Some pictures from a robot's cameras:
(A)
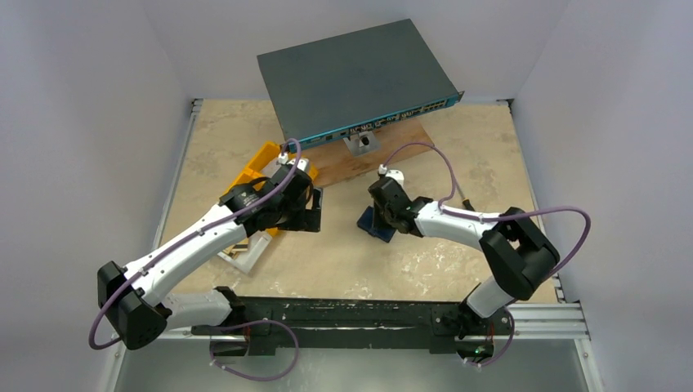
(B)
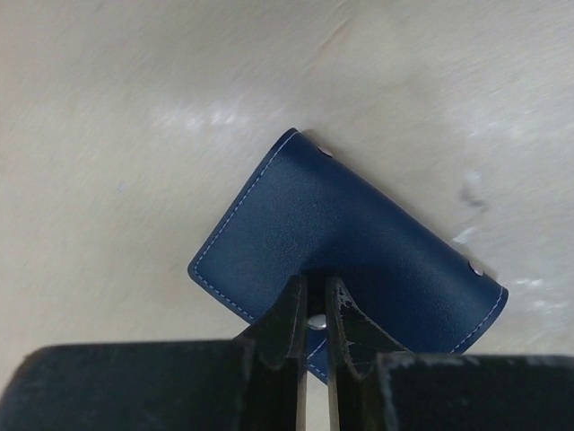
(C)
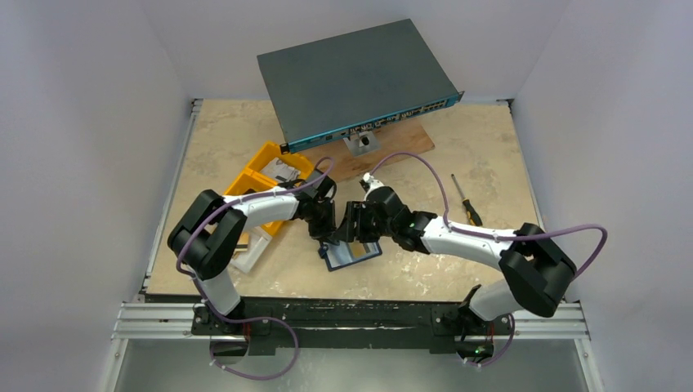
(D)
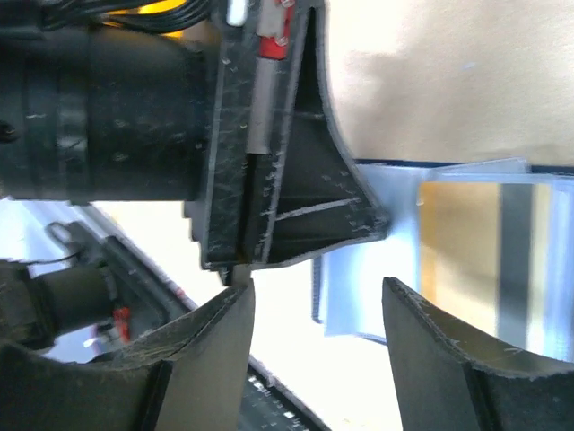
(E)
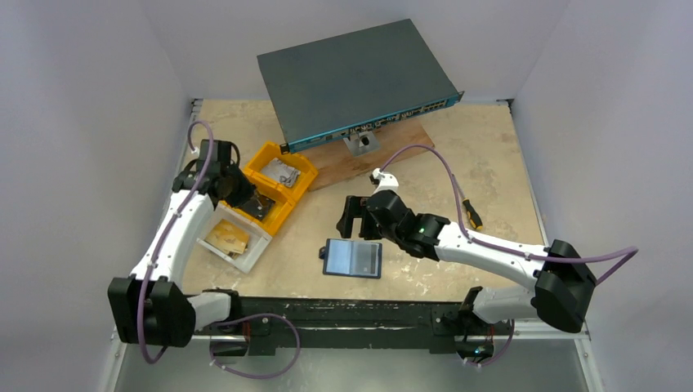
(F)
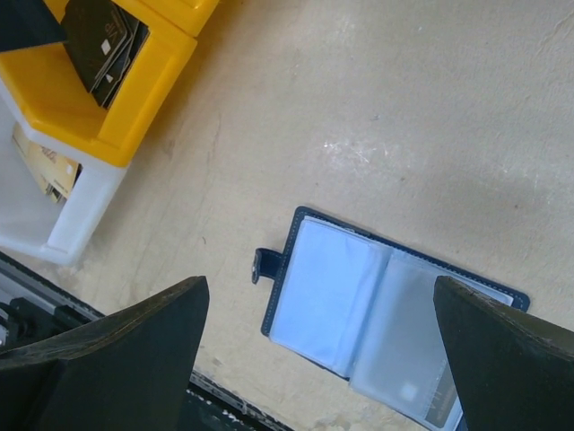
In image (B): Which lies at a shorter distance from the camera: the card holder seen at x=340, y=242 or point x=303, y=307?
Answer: Point x=303, y=307.
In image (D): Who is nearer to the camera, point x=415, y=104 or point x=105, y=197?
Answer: Point x=105, y=197.
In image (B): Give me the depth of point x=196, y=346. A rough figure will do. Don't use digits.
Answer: Thirty-four millimetres.
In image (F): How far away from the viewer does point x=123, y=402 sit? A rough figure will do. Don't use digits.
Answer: Eighty-nine millimetres.
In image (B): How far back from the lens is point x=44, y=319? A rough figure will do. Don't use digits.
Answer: Two hundred nineteen millimetres.
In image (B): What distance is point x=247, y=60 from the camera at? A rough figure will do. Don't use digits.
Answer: One hundred sixty millimetres.
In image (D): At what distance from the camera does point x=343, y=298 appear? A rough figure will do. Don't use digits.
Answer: Two hundred thirty millimetres.
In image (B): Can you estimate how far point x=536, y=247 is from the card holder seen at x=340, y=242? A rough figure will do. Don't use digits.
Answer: Seventy-seven millimetres.
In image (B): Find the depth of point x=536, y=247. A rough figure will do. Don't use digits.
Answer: One hundred forty-three millimetres.
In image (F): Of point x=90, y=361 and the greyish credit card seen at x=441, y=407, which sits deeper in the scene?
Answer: The greyish credit card seen at x=441, y=407.
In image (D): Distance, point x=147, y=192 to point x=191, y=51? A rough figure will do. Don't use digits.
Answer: Forty-seven millimetres.
